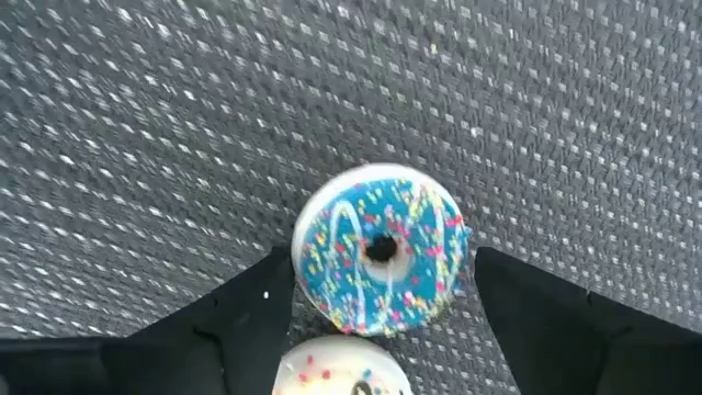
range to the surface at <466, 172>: 4 in.
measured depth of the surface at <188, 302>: 5 in.
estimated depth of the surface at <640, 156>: 4 in.
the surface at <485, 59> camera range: 4 in.
